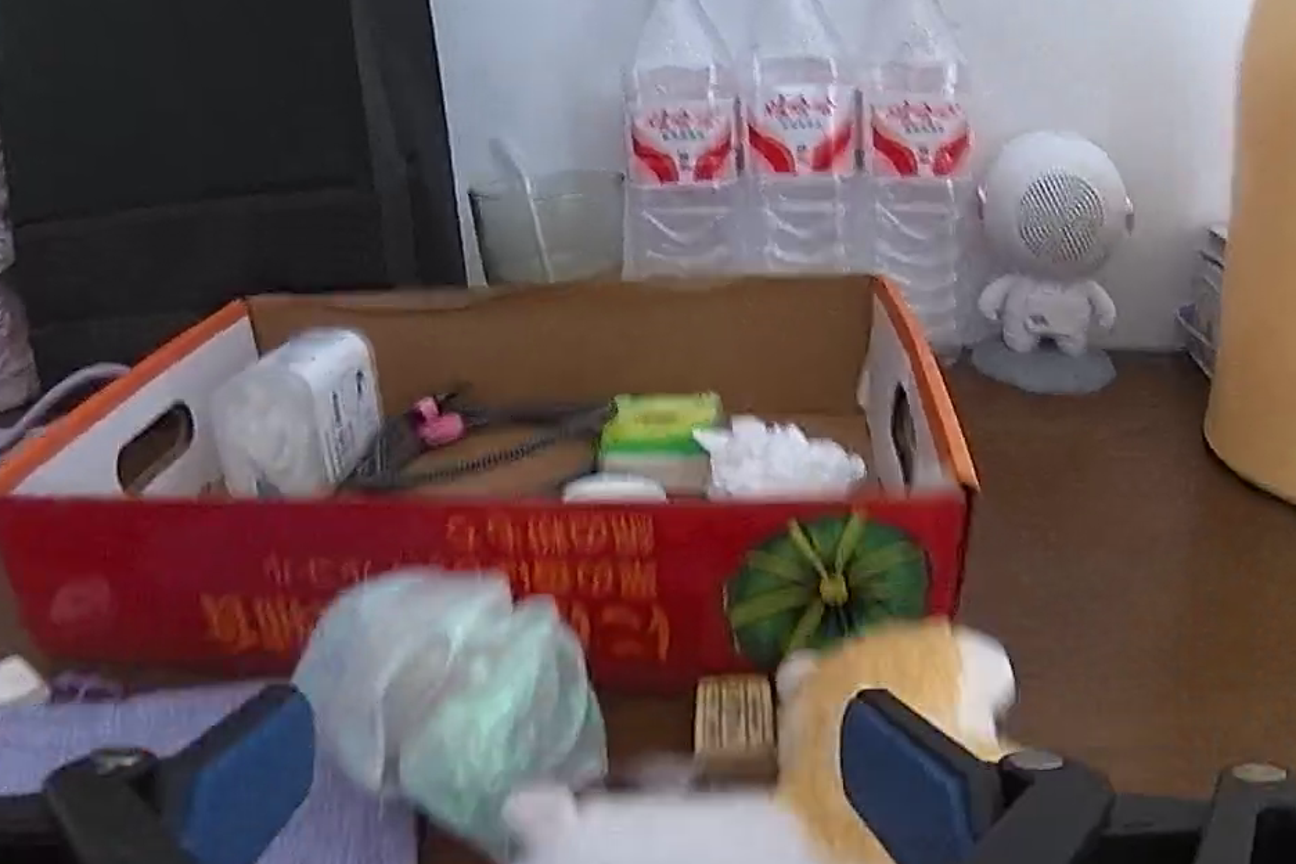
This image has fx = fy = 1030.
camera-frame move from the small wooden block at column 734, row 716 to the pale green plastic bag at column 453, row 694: 7.4 centimeters left, 1.6 centimeters up and 4.2 centimeters back
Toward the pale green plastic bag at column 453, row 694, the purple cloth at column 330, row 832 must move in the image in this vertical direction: up.
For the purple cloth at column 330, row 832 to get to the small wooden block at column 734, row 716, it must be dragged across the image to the right.
